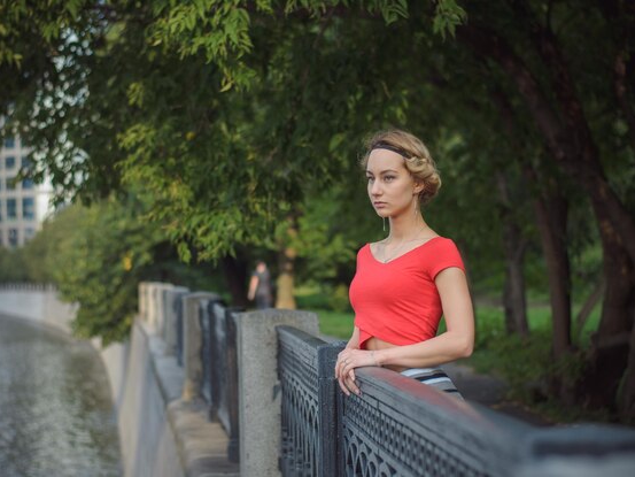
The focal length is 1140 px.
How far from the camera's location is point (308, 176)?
1006cm

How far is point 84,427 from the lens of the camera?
69.4 ft

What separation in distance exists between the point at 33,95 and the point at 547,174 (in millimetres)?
5883

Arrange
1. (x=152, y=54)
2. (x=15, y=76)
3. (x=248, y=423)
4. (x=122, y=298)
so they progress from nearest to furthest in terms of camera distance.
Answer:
1. (x=248, y=423)
2. (x=152, y=54)
3. (x=15, y=76)
4. (x=122, y=298)

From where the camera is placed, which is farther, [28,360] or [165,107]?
[28,360]

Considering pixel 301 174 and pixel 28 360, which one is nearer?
pixel 301 174

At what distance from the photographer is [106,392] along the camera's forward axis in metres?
27.7

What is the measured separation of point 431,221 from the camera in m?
19.4

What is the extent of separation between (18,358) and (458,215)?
2364 centimetres

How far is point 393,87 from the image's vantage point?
10628 mm

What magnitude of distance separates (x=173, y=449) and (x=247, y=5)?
3.50 metres

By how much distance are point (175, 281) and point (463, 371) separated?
52.1ft

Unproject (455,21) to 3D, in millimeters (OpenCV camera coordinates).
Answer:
(856, -1348, 7114)

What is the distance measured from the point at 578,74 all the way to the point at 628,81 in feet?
7.18

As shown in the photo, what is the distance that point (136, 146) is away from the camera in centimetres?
1029

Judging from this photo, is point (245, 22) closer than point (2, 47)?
Yes

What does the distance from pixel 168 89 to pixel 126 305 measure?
67.1 ft

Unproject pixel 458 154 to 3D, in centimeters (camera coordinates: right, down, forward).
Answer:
(209, -124, 1695)

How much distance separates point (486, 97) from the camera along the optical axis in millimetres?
13348

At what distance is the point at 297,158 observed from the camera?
933 cm

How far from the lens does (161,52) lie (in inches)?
385

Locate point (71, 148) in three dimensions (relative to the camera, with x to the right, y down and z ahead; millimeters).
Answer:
(-2319, -845, 10759)

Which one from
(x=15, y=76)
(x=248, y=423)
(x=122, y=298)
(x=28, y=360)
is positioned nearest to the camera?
(x=248, y=423)
